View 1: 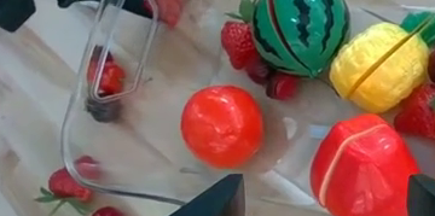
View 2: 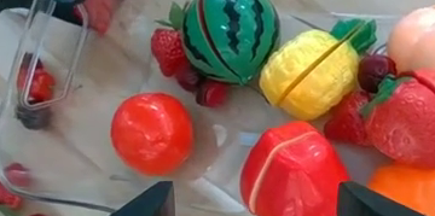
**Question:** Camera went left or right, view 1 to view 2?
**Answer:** Right.

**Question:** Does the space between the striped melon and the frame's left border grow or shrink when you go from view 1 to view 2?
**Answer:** Shrink.

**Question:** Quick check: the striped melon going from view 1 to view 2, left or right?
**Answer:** Left.

